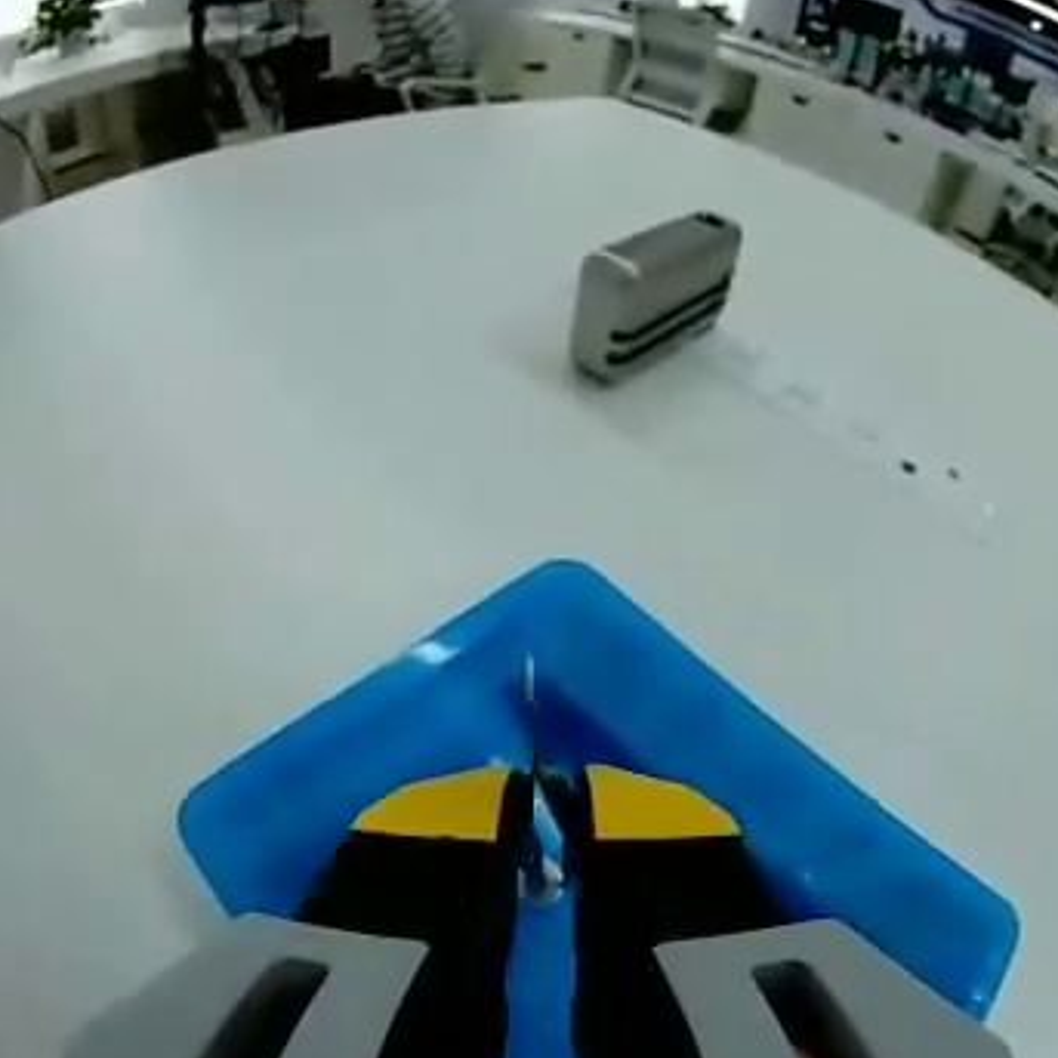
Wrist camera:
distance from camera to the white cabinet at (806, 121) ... 211.8 centimetres
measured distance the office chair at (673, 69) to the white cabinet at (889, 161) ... 100.1 centimetres
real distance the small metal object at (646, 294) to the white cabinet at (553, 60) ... 313.9 centimetres
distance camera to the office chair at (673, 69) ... 239.0 centimetres
